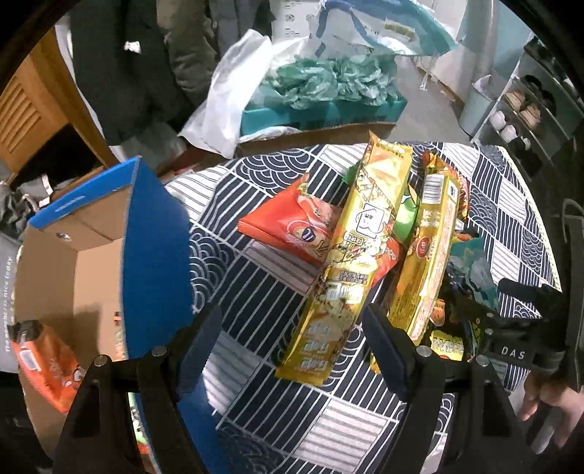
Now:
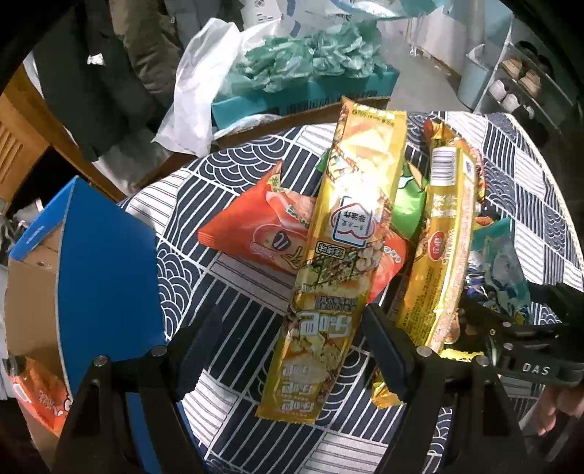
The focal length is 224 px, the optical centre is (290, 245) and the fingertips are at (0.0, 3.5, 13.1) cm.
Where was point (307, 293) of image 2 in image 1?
[334, 267]
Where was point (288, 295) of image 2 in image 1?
[308, 279]
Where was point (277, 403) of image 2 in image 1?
[298, 361]
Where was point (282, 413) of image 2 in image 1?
[300, 371]
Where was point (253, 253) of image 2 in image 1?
[287, 242]
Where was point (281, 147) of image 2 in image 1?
[307, 160]
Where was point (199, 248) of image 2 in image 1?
[235, 235]
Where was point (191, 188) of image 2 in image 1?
[228, 184]
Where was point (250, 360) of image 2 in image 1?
[273, 330]
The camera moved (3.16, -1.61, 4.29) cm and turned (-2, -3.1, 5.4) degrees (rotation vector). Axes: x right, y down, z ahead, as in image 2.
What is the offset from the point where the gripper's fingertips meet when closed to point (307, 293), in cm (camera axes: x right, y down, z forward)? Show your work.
In image 1: (334, 267)
Lens distortion: small
With the camera's turn undone = (334, 267) rotated by (2, 3.1, -5.4) degrees = (348, 255)
Disparity in x = 348 - 307 = 41 px
Pixels from centre = 348 - 290 = 58 px
Depth = (focal length × move right - pixels from centre × move ahead) / disparity = (224 × 3.16 - 58 × 4.29) / 41 = (707.84 - 248.82) / 41 = 459.02 / 41 = 11.2 cm
Right of the camera = (x - centre x) × depth / focal length = (307 - 290) × 11.2 / 224 = 0.8 cm
Down from the camera = (y - centre y) × depth / focal length = (293 - 245) × 11.2 / 224 = 2.4 cm
From the fingertips = (right, down, depth) - fingertips = (0.8, 2.4, 11.2) - (0.0, 3.5, 13.1) = (0.8, -1.1, -1.9) cm
Is that point where the fingertips would close? maybe
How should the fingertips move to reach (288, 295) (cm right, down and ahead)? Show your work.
In image 1: (308, 279)
Lens distortion: small
With the camera's turn undone = (308, 279) rotated by (2, 3.1, -5.4) degrees = (323, 269)
Disparity in x = 323 - 288 = 35 px
Pixels from centre = 323 - 290 = 33 px
Depth = (focal length × move right - pixels from centre × move ahead) / disparity = (224 × 3.16 - 33 × 4.29) / 35 = (707.84 - 141.57) / 35 = 566.27 / 35 = 16.2 cm
Right of the camera = (x - centre x) × depth / focal length = (288 - 290) × 16.2 / 224 = -0.1 cm
Down from the camera = (y - centre y) × depth / focal length = (295 - 245) × 16.2 / 224 = 3.6 cm
From the fingertips = (right, down, depth) - fingertips = (-0.1, 3.6, 16.2) - (0.0, 3.5, 13.1) = (-0.1, 0.1, 3.1) cm
Is that point where the fingertips would close? no
